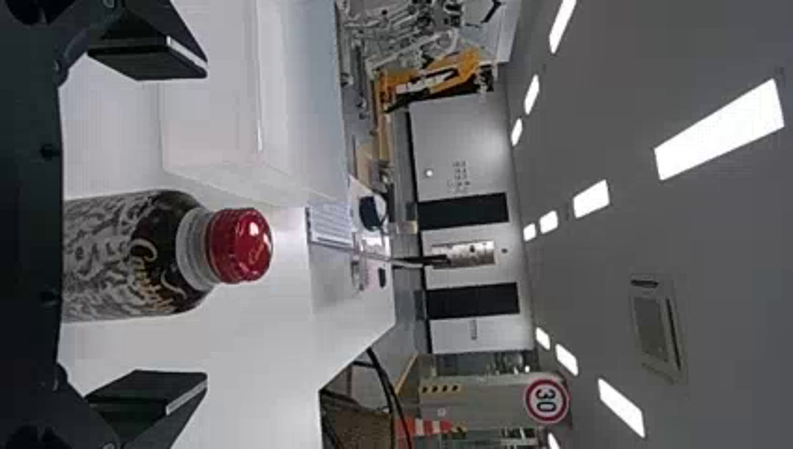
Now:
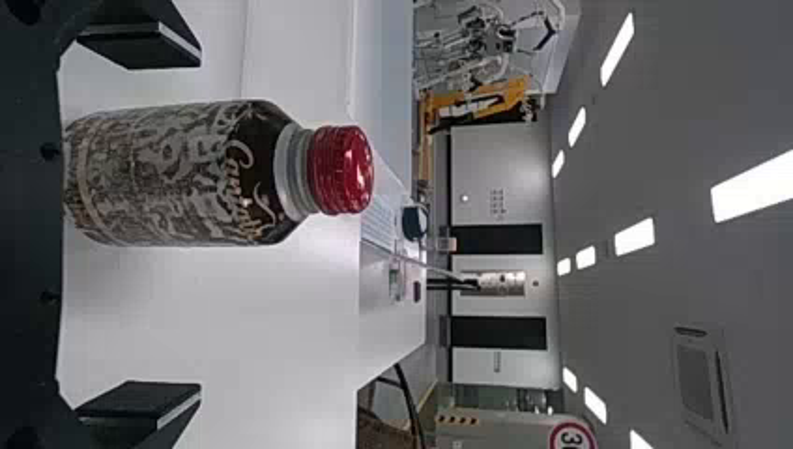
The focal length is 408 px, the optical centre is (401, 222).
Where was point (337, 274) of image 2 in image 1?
[286, 286]
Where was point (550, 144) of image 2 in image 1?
[508, 113]
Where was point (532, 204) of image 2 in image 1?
[494, 174]
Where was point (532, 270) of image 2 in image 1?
[500, 238]
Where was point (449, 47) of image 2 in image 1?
[398, 25]
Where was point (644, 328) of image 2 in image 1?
[605, 284]
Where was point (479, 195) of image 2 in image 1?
[443, 169]
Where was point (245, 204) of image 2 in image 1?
[155, 290]
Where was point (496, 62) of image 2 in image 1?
[447, 36]
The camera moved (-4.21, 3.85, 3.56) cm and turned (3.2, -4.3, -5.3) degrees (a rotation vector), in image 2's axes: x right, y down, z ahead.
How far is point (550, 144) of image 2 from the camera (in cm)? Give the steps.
Match in image 1: (508, 113)
Lens distortion: small
Corrected for the turn = (508, 113) rotated by (-3.2, 4.3, 5.3) degrees = (549, 147)
Parallax in y = 147 - 144 = 3 px, too small to triangulate
Depth ≈ 764.0 cm
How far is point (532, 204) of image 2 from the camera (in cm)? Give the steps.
Match in image 1: (494, 174)
Lens distortion: small
Corrected for the turn = (494, 174) rotated by (-3.2, 4.3, 5.3) degrees = (529, 207)
Parallax in x = 529 - 532 = -3 px, too small to triangulate
Depth ≈ 766.1 cm
